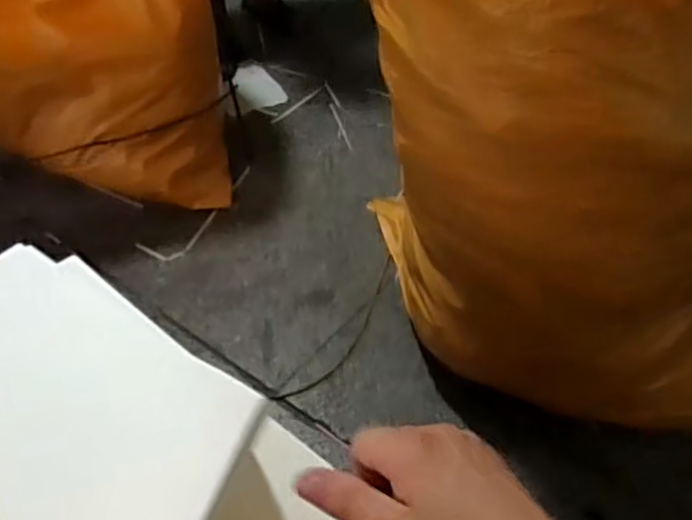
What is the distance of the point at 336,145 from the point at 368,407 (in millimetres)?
901

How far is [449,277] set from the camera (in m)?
1.23

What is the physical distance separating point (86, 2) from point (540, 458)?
4.869 feet

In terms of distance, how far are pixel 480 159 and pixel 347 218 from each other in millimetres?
792

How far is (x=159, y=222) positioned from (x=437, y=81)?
105.2 centimetres

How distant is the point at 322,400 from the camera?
4.767 ft

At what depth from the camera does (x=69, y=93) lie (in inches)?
66.57

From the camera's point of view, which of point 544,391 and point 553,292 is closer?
point 553,292

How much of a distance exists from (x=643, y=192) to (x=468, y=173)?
0.28 meters

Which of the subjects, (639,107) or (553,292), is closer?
(639,107)

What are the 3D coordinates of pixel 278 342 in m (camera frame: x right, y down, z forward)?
(-0.142, 0.186, 1.538)

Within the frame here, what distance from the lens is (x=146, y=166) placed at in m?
1.75

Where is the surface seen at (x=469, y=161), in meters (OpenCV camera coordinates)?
(0.205, -0.163, 1.048)

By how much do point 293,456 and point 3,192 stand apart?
170.1 cm

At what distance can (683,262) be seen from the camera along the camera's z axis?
1079mm

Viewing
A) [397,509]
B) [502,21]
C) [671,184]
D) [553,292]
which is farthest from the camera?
[553,292]

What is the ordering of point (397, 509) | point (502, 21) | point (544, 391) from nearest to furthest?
point (397, 509) < point (502, 21) < point (544, 391)

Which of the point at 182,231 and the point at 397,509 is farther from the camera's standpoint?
the point at 182,231

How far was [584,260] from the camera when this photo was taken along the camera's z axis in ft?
3.53

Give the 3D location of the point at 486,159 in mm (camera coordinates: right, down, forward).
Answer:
(228, -163, 1025)

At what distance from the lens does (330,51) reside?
8.653 ft

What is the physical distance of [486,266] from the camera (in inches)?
45.46

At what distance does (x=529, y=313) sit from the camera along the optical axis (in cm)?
118.4
